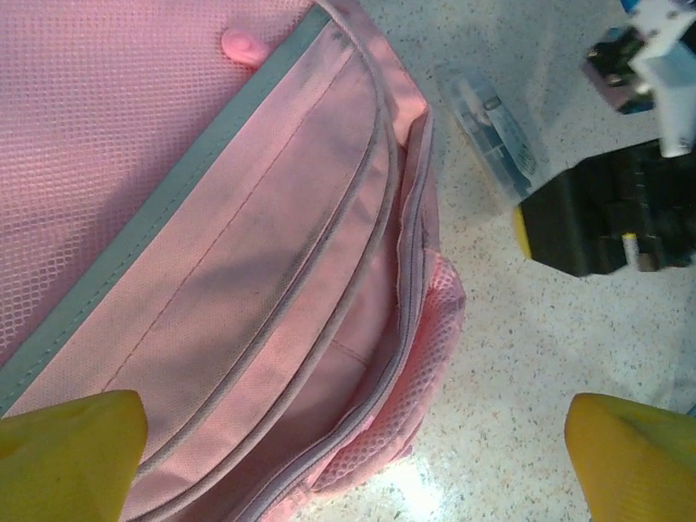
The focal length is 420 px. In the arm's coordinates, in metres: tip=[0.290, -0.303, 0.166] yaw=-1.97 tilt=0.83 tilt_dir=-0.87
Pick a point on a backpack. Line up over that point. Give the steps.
Backpack: at (219, 200)
Where the gripper would land: (261, 393)
Error right in the picture: about -0.025 m
Error up in the picture: about 0.068 m
Picture right, in the arm's axes = (cos(yaw), sin(yaw)) = (cos(-1.97), sin(-1.97)) = (-0.389, -0.921)
Picture up, in the arm's axes = (-sin(yaw), cos(yaw)) = (0.921, -0.389)
Move = error right * picture right + error up * picture up = -0.025 * (-0.389, -0.921) + 0.068 * (0.921, -0.389) = (0.072, -0.003) m
Goal = tip + move = (0.290, -0.303) + (0.072, -0.003) = (0.362, -0.306) m
Distance to move = sqrt(0.072^2 + (-0.003)^2) = 0.072 m
Lined up before the move (within 0.02 m)? 0.072 >= 0.02, so no
